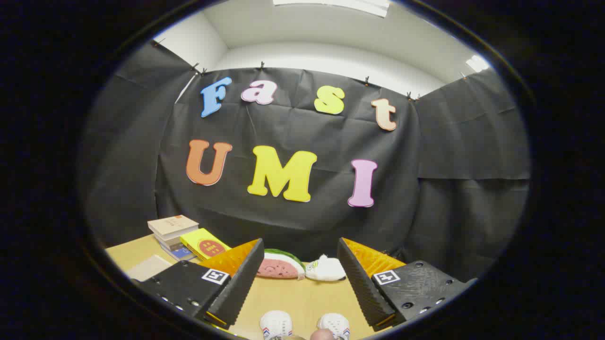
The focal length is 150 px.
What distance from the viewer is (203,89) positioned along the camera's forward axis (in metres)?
0.803

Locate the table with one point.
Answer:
(303, 297)

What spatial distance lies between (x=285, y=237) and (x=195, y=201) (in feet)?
2.011

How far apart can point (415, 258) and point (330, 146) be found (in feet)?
3.318

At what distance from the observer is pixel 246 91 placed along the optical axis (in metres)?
0.835

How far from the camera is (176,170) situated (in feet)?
2.422

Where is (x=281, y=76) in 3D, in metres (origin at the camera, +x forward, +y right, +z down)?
(0.850, -0.179, -0.783)

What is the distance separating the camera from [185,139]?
770 millimetres

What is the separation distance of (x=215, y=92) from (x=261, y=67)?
40.9 centimetres

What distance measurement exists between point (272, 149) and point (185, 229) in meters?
0.701

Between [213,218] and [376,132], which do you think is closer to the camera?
[213,218]

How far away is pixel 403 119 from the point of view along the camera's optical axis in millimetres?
892

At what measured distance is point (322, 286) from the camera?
455 mm

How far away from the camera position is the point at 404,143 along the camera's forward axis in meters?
0.879

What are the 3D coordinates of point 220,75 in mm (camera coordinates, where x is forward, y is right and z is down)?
(817, -704, -906)

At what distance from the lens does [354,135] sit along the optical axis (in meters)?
0.861
